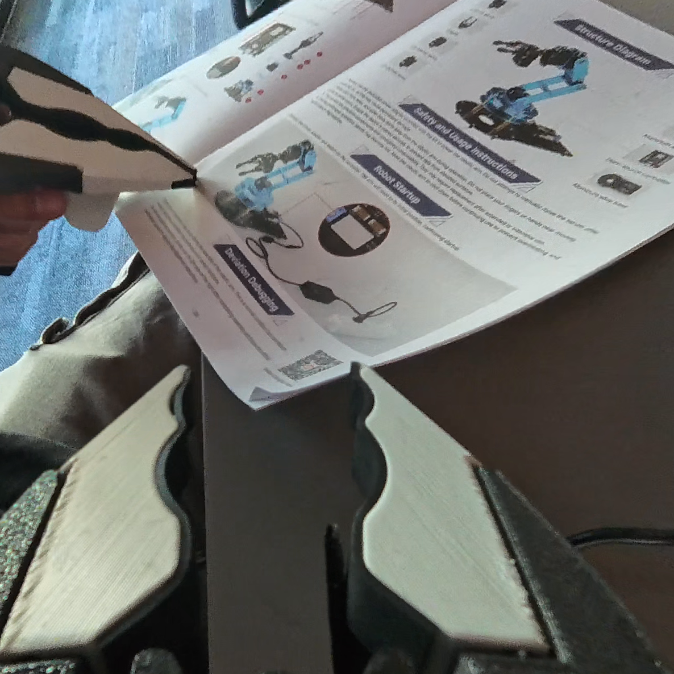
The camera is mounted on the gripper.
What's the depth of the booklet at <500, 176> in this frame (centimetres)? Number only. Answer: 24.7
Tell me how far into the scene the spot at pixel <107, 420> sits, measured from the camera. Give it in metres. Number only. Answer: 0.336
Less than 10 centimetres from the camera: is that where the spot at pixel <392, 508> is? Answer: yes
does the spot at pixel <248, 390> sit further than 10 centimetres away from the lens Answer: yes
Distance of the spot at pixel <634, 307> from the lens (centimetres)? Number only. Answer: 19.9
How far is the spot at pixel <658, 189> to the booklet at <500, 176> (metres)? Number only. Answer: 0.063
